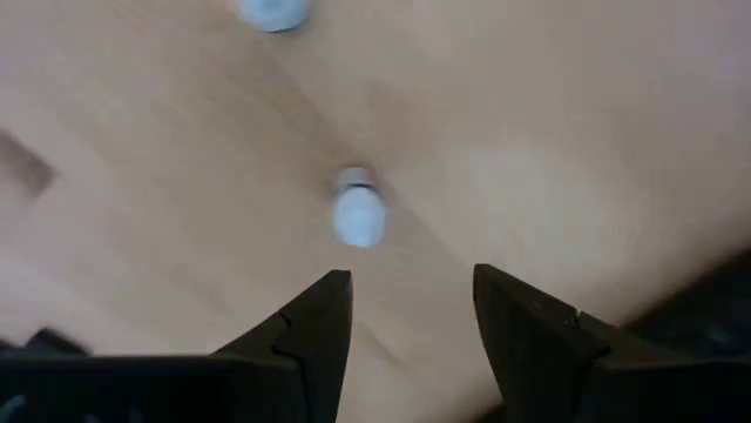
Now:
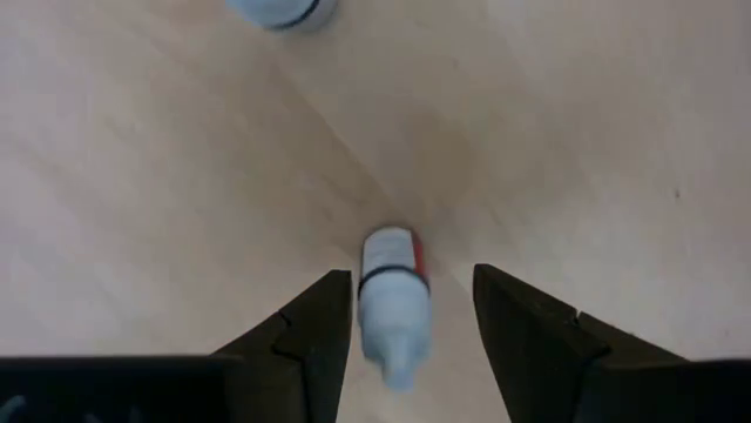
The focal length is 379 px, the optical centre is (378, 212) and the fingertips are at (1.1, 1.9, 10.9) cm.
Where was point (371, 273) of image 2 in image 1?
[344, 190]
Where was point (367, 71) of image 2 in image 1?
[334, 59]
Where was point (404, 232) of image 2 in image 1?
[367, 170]
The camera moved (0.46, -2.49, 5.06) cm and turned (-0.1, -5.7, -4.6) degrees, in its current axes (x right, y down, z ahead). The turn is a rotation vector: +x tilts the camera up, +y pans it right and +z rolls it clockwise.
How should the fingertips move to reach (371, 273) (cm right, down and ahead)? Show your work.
Match in image 1: (344, 190)
Lens distortion: small
With the camera's turn undone = (344, 190) rotated by (0.1, 5.7, 4.6) degrees = (384, 188)
Shift in y = 188 - 273 = -85 px
Pixels from centre = 188 - 212 = -24 px
Depth = (focal length * move down - pixels from centre * move ahead) / shift = (379 * (-2.49) - (-24) * 5.06) / (-85) = (-943.71 - (-121.44)) / (-85) = -822.27 / (-85) = 9.7 cm
Right of the camera = (x - centre x) * depth / focal length = (371 - 378) * 9.7 / 379 = -0.2 cm
Down from the camera = (y - centre y) * depth / focal length = (273 - 212) * 9.7 / 379 = 1.6 cm
From the fingertips = (right, down, depth) - fingertips = (-0.2, 1.6, 9.7) - (1.1, 1.9, 10.9) = (-1.3, -0.3, -1.2) cm
Between the fingers? yes
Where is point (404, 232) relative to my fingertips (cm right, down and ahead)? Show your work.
Match in image 1: (367, 170)
Lens distortion: small
With the camera's turn undone = (367, 170) rotated by (0.1, 5.7, 4.6) degrees = (408, 170)
Shift in y = 170 - 232 = -62 px
Pixels from centre = 170 - 212 = -42 px
Depth = (focal length * move down - pixels from centre * move ahead) / shift = (379 * (-2.49) - (-42) * 5.06) / (-62) = (-943.71 - (-212.52)) / (-62) = -731.19 / (-62) = 11.8 cm
Right of the camera = (x - centre x) * depth / focal length = (404 - 378) * 11.8 / 379 = 0.8 cm
Down from the camera = (y - centre y) * depth / focal length = (232 - 212) * 11.8 / 379 = 0.6 cm
From the fingertips = (right, down, depth) - fingertips = (0.8, 0.6, 11.8) - (1.1, 1.9, 10.9) = (-0.3, -1.3, 0.9) cm
Between the fingers? maybe
